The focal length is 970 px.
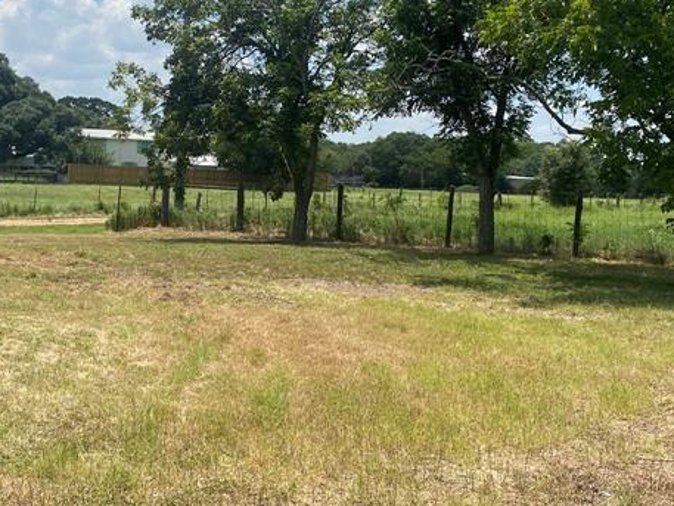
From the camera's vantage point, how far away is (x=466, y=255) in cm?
2129

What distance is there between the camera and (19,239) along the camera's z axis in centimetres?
2059

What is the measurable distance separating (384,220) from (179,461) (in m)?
19.9

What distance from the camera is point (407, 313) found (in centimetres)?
1157

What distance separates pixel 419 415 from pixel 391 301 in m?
6.41

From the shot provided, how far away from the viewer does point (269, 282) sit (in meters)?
14.7

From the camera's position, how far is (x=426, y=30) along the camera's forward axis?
20.8m

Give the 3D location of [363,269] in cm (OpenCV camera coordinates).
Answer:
(46, 27, 1737)

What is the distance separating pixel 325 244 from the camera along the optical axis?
2358 centimetres

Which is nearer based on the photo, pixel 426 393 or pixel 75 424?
pixel 75 424

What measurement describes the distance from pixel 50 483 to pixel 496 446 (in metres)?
2.58

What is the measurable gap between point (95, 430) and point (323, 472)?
1.53 m

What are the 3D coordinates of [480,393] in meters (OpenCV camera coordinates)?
(1.02, 1.00, 7.17)

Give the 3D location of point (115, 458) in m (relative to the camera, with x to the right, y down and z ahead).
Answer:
(-1.20, 1.11, 5.26)

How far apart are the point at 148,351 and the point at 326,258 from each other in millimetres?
10581

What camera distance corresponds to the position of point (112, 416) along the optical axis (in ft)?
20.2

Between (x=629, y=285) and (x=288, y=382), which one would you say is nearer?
(x=288, y=382)

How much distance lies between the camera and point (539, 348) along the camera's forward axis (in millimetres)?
9253

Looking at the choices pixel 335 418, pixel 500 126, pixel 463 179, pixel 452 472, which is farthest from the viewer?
pixel 463 179

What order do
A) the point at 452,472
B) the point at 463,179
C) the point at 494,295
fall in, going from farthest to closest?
1. the point at 463,179
2. the point at 494,295
3. the point at 452,472

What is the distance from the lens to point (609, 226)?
944 inches

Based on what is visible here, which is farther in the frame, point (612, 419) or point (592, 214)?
point (592, 214)

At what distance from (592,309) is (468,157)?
9606 millimetres
